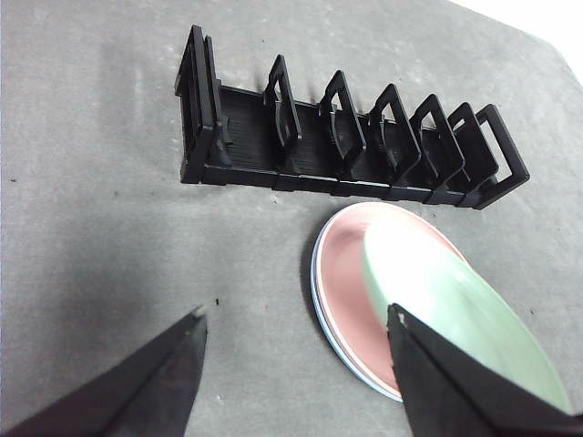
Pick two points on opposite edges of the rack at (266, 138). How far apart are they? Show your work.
Real span ≈ 40.0 cm
Edge pixels: (180, 102), (511, 189)
Span in pixels = √((511 − 180)² + (189 − 102)²) = 342 px
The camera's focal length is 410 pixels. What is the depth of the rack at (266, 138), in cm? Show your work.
Depth = focal length × real span ÷ span in pixels = 410 × 40.0 ÷ 342 = 48.0 cm
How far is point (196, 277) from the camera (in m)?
0.340
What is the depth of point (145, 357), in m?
0.091
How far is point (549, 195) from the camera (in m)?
0.656
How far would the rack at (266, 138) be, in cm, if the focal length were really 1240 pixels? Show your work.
Depth = focal length × real span ÷ span in pixels = 1240 × 40.0 ÷ 342 = 145.0 cm
